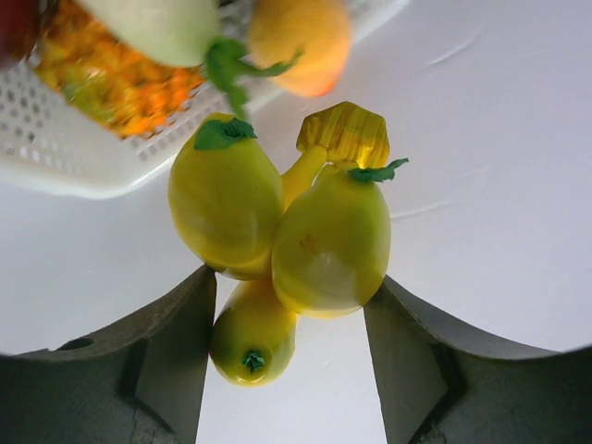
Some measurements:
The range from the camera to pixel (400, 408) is 3.8 inches.
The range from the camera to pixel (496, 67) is 12.4 inches.
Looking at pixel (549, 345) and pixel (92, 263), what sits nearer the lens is pixel (549, 345).
